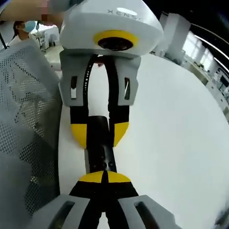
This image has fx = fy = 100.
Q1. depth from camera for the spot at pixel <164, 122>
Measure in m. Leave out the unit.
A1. 0.232

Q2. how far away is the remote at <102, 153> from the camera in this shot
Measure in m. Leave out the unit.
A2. 0.141

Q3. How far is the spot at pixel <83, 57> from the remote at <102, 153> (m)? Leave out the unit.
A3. 0.132

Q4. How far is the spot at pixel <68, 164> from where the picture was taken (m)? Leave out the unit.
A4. 0.135

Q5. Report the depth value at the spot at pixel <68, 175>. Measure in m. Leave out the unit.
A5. 0.124

